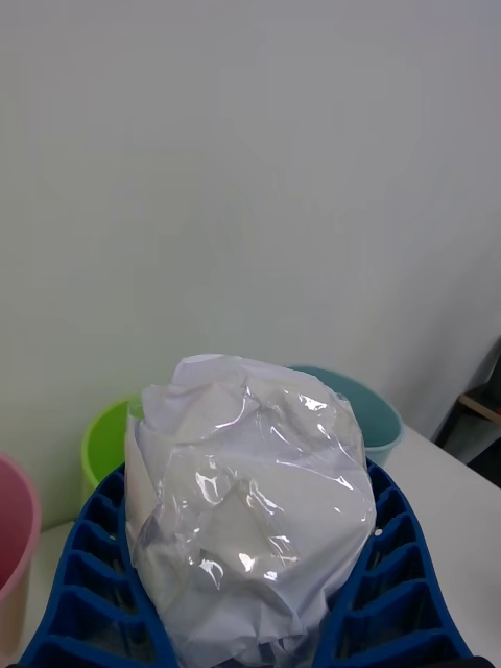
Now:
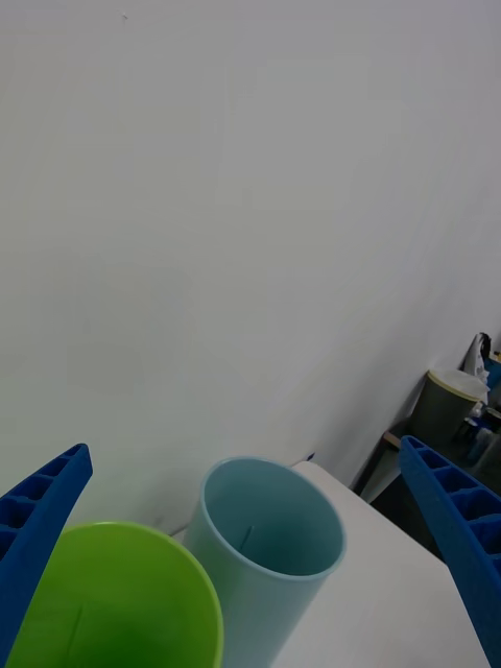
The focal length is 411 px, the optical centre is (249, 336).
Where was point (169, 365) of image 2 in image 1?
[234, 275]
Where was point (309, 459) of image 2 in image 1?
hidden
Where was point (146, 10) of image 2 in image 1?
out of view
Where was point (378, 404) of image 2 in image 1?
[450, 360]
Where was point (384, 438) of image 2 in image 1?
[460, 402]
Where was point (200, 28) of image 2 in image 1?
out of view
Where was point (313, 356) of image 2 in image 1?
[374, 290]
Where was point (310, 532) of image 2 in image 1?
[371, 435]
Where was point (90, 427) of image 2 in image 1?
[167, 324]
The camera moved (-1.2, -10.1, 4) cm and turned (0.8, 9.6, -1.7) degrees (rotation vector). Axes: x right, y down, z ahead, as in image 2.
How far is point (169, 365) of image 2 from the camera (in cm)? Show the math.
Match in image 1: (234, 275)
Lens distortion: small
With the camera's turn undone = (234, 275) rotated by (-0.8, -9.6, 1.7) degrees = (166, 278)
Shift in y = 278 − 365 = -87 px
Pixels from centre = 278 − 336 = -58 px
Depth = (focal length × move down − pixels from centre × move ahead) / shift = (411 × (-10.1) − (-58) × 4) / (-87) = (-4151.1 − (-232)) / (-87) = -3919.1 / (-87) = 45.0 cm
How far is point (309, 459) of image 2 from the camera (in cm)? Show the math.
Match in image 1: hidden, so can't triangulate
Depth ≈ 97.0 cm
